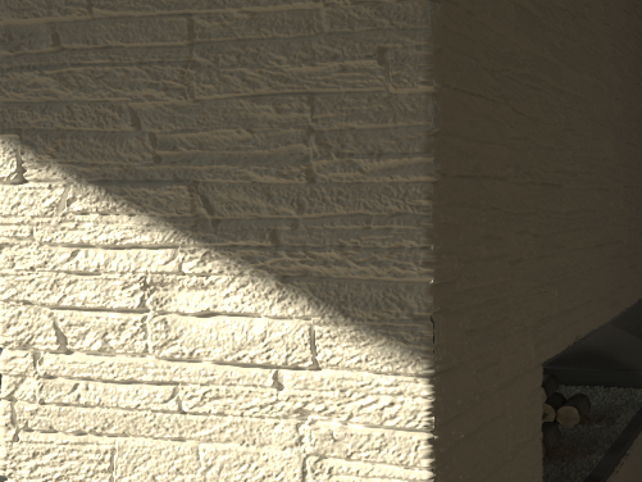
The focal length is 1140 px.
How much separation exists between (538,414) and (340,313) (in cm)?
67

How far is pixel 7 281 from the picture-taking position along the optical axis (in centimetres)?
174

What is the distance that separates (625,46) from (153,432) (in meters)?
1.90

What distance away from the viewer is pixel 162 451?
164cm

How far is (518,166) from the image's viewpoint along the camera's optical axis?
189 cm

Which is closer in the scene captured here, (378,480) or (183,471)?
(378,480)

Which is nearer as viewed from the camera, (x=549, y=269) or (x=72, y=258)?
(x=72, y=258)

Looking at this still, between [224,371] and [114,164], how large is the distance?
0.34m

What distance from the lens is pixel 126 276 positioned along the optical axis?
1653 millimetres

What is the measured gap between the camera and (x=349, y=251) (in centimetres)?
152

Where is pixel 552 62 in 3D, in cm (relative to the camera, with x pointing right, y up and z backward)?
(45, 34, -217)

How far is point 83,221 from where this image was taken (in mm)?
1682

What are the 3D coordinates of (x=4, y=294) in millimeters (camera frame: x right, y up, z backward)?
(-475, -80, -1741)

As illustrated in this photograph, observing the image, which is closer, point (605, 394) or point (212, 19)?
point (212, 19)

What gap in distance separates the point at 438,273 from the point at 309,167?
0.23 metres

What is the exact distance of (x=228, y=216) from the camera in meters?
1.59

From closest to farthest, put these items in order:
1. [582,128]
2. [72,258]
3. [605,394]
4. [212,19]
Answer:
1. [212,19]
2. [72,258]
3. [582,128]
4. [605,394]

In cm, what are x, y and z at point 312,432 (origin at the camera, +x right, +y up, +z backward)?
(-1, -26, -155)

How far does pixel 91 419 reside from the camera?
5.53 feet

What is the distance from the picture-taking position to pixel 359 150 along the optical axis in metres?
1.51

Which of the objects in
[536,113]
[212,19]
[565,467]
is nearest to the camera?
[212,19]

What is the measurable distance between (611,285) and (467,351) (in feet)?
4.28

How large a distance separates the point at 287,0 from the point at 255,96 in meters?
0.14
